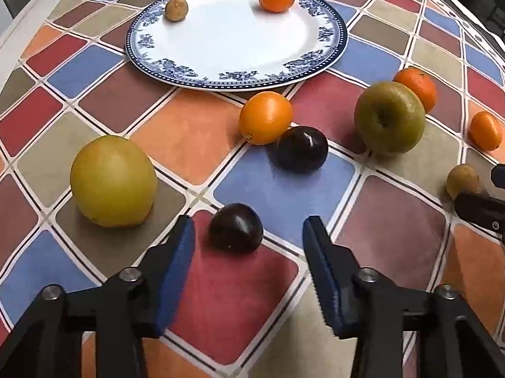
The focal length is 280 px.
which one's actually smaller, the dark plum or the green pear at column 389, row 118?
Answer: the dark plum
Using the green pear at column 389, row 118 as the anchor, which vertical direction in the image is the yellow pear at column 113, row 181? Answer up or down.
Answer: down
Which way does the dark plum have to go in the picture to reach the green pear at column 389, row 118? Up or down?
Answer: up
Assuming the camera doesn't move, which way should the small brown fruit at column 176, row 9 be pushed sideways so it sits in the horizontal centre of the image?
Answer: right
